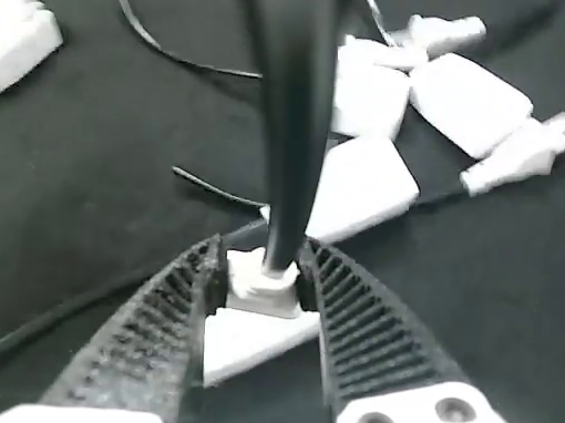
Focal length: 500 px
What's the depth of the point at (x=497, y=328) in this frame? No need to be exact.
The range from the camera to the point at (x=497, y=328) is 18 cm.
Along the viewing direction, how far away is the point at (x=336, y=358)? No need to be exact.
In camera coordinates, the point at (x=336, y=358) has a depth of 9 cm.
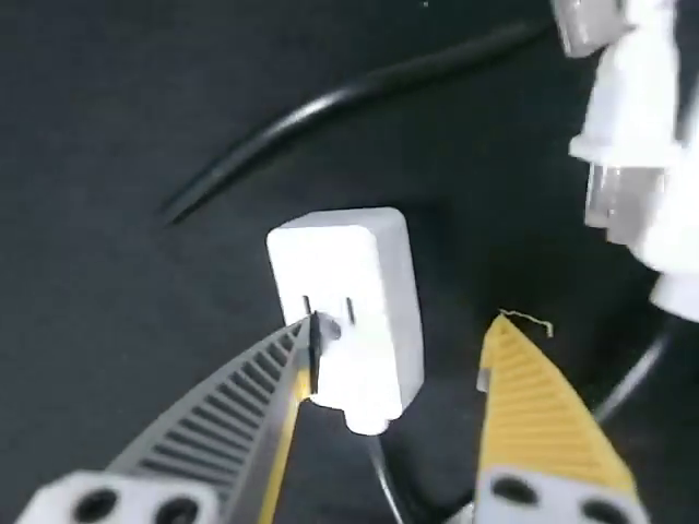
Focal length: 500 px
What's the depth of the point at (x=569, y=496) in this frame? No need to be exact.
The range from the camera to the point at (x=569, y=496) is 7 cm.
Along the viewing direction, how far away is the point at (x=300, y=205)? No need to be exact.
In camera coordinates, the point at (x=300, y=205) has a depth of 12 cm.
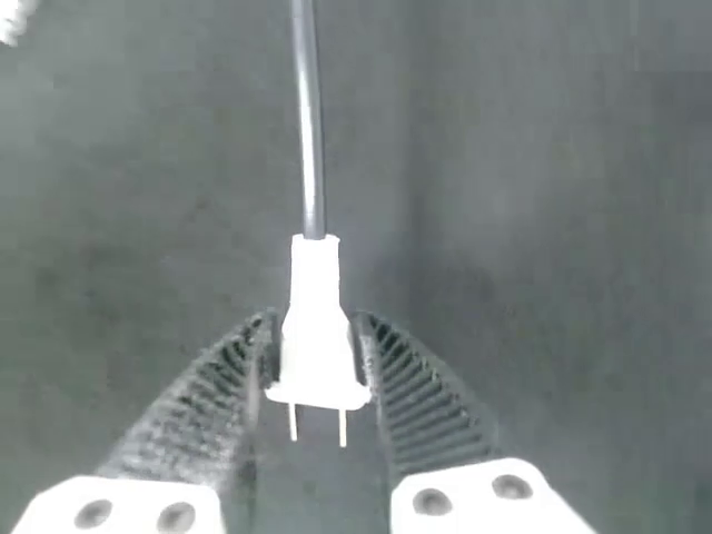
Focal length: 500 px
What's the depth of the point at (x=580, y=20) in this frame? No need to be exact.
The range from the camera to the point at (x=580, y=20) is 17 cm.
Along the viewing direction, how far away is the small white two-prong plastic plug @ (x=317, y=279)? No need to be exact.
In camera coordinates, the small white two-prong plastic plug @ (x=317, y=279) has a depth of 11 cm.
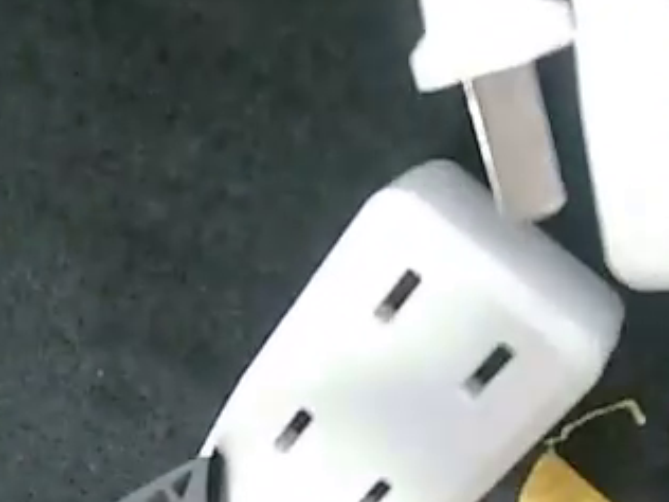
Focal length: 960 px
What's the depth of the point at (x=136, y=185) in this frame? No need to be exact.
The range from the camera to the point at (x=136, y=185) is 12 cm.
Along the viewing direction, how far away is the white cube outlet @ (x=407, y=384)? No need to be exact.
In camera coordinates, the white cube outlet @ (x=407, y=384) has a depth of 11 cm.
